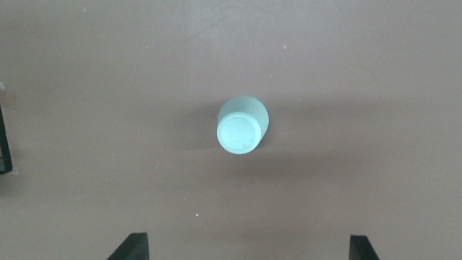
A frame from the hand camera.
(1) gripper cam: up or down to line up with the mint cup @ 242,127?
Solution: up
(2) I need to line up with the mint cup @ 242,127. How far sideways (millimetres)? No need to be exact.
Solution: left by 29 mm
(3) From the tips of the fingers, how far forward along the approach axis is the mint cup @ 242,127 (millimetres)? No need to be exact.
Solution: 273 mm
